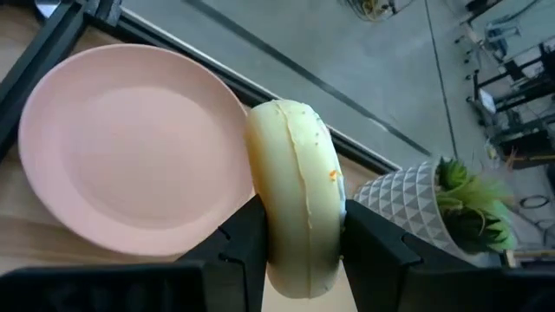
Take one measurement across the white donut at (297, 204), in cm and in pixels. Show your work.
Actual span ≈ 2.6 cm
Opposite edges: (264, 203), (343, 190)
Apparent span = √((343 - 264)² + (203 - 190)²) = 80 px
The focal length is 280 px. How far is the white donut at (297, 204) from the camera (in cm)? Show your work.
Depth = focal length · actual span / apparent span = 280 · 2.6 / 80 = 9.1 cm
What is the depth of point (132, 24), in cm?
28.2
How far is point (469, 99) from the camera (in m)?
3.583
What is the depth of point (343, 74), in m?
2.145
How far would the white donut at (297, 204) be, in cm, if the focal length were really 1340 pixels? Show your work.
Depth = focal length · actual span / apparent span = 1340 · 2.6 / 80 = 43.5 cm
